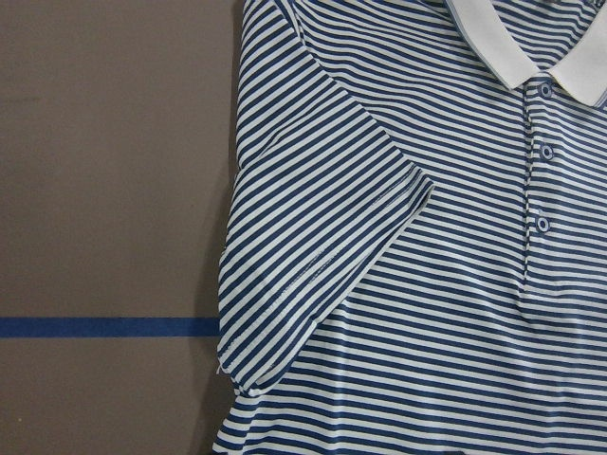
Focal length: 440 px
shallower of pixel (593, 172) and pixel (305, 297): Pixel (305, 297)
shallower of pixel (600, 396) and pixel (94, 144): Pixel (94, 144)
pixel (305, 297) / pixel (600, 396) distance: 20.6 cm
